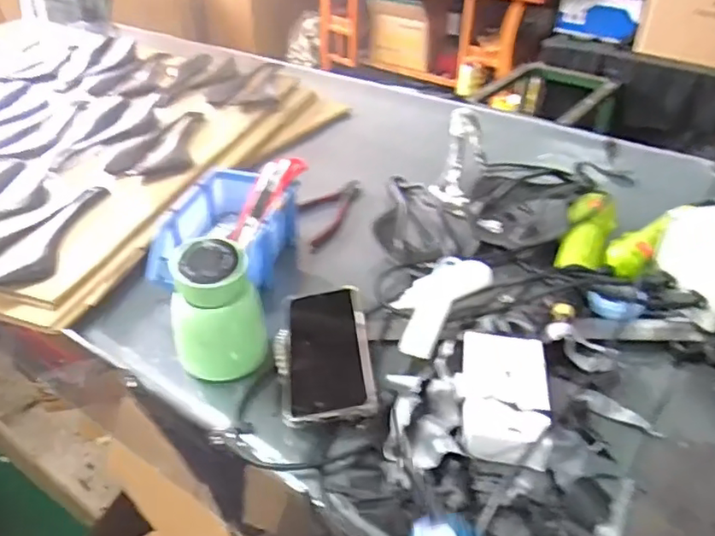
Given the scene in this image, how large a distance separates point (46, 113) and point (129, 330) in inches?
22.74

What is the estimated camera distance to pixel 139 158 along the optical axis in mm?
838

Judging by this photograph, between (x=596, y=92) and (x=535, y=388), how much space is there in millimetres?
2277

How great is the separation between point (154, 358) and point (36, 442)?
1.02 meters

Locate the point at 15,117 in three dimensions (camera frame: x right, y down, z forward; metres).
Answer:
(-0.582, -0.257, 0.983)

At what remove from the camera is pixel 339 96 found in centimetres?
115.2

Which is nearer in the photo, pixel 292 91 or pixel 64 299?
pixel 64 299

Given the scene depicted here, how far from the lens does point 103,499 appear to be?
121.0 centimetres

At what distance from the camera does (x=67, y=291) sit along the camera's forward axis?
0.62 meters

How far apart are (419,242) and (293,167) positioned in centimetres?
19.1

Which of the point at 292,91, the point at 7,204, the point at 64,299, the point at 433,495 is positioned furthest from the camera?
the point at 292,91

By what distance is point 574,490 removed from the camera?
0.47m

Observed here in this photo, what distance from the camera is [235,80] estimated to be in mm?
1114

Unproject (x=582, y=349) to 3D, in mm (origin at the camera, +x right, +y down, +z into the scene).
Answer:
(217, 79, 591)

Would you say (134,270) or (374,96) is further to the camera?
(374,96)

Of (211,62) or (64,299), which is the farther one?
(211,62)

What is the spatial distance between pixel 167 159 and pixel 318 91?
0.41 m

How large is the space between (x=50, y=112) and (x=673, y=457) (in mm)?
1016

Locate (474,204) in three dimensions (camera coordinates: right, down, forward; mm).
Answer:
(146, -80, 756)

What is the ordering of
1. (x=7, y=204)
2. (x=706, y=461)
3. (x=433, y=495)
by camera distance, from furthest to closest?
(x=7, y=204) → (x=706, y=461) → (x=433, y=495)

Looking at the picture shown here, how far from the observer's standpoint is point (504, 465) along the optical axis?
18.61 inches

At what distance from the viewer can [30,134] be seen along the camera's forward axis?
0.91 m

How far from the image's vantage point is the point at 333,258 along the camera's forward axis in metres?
0.73
